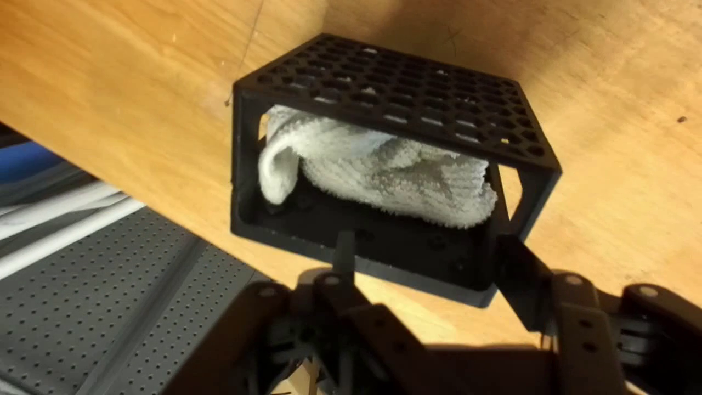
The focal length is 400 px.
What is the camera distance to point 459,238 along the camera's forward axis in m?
0.20

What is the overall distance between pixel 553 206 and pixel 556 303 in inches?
8.63

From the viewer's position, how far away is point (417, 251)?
0.19 m

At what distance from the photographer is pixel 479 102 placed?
0.666 ft

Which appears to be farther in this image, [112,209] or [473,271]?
[112,209]

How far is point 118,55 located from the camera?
31.6 centimetres

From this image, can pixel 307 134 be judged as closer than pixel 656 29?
Yes

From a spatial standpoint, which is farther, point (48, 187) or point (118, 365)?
point (48, 187)

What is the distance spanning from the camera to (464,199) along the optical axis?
19.3 centimetres

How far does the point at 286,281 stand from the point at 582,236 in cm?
26.8

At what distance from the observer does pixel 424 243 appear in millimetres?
198

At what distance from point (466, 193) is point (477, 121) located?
34 millimetres

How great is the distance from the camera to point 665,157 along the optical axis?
267mm

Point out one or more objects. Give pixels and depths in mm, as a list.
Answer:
- wooden table (620, 137): 267 mm

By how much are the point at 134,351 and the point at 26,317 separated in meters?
0.22

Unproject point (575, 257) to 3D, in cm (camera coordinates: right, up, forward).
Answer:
(17.7, -4.6, 32.0)

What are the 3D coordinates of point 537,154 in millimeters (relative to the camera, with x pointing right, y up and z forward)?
(75, 19, 165)

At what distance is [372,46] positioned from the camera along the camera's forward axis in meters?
0.26
